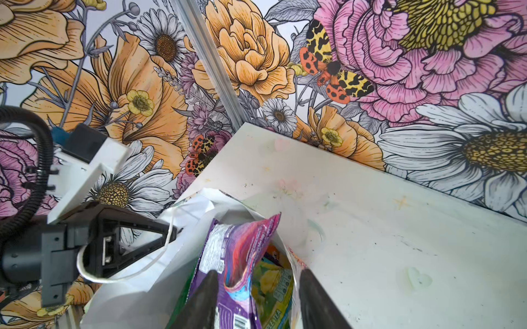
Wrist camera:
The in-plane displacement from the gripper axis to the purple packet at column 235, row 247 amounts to 2.1 cm to the left and 5.3 cm down.
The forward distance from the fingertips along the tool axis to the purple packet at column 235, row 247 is 7.0 cm.
